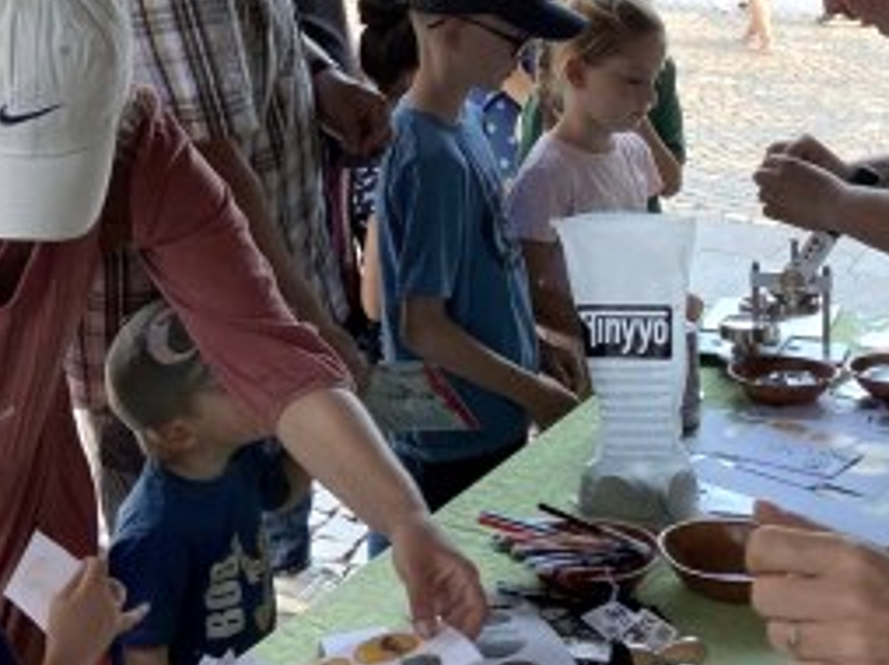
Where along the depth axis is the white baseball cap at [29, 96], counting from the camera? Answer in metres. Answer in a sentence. The distance from the camera to the white baseball cap at [29, 96] is 2.104 metres.
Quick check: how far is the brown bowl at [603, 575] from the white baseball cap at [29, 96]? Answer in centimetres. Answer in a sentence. The brown bowl at [603, 575] and the white baseball cap at [29, 96] are 73.8 centimetres apart.
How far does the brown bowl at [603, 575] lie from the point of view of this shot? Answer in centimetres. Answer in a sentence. Looking through the camera, the brown bowl at [603, 575] is about 232.5 centimetres away.
